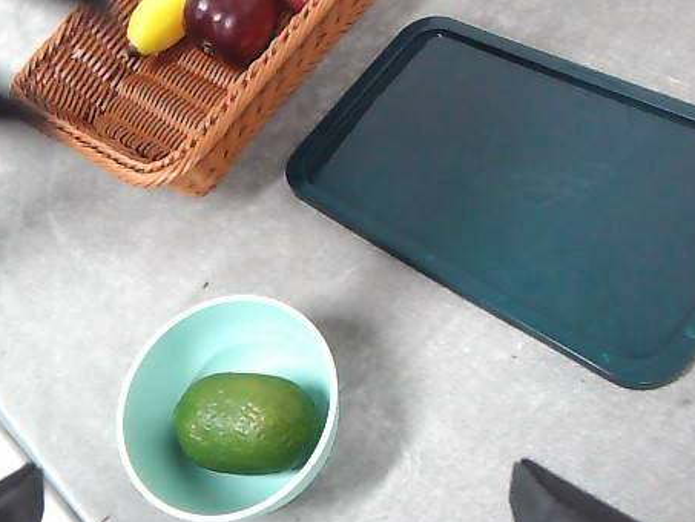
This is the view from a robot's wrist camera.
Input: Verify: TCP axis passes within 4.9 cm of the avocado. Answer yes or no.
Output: No
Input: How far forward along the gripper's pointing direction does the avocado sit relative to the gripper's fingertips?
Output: 19.6 cm
